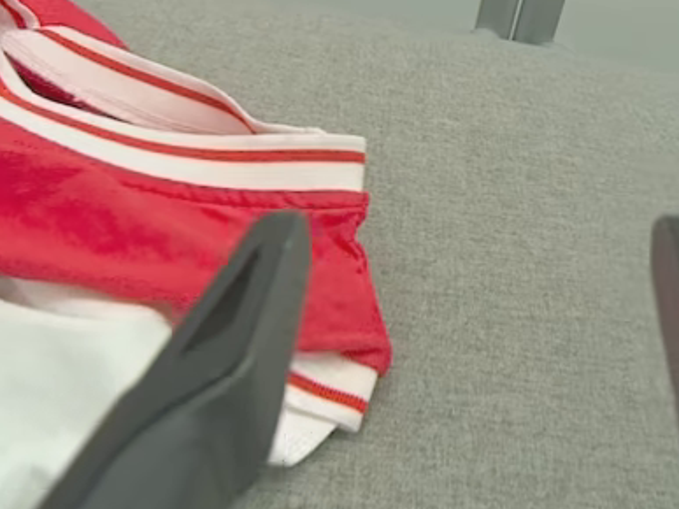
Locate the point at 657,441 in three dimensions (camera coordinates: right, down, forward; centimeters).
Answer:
(8.8, 5.2, 23.2)

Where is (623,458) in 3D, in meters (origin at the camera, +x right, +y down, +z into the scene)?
(0.077, 0.055, 0.226)

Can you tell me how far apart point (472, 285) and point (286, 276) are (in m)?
0.182

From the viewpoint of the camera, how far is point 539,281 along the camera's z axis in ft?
0.902

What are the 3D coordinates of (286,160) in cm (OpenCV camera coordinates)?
(-1.4, -2.6, 24.1)

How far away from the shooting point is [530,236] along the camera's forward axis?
0.292 metres

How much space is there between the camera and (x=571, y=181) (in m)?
0.322

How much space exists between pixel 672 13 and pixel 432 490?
0.634 metres

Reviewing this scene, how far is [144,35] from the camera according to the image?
1.248 feet

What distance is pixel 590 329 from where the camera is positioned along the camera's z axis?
0.856 feet

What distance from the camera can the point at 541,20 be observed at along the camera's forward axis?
2.428 feet

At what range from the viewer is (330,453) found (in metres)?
0.220

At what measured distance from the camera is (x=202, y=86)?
0.961 ft

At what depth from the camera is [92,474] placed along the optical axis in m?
0.073
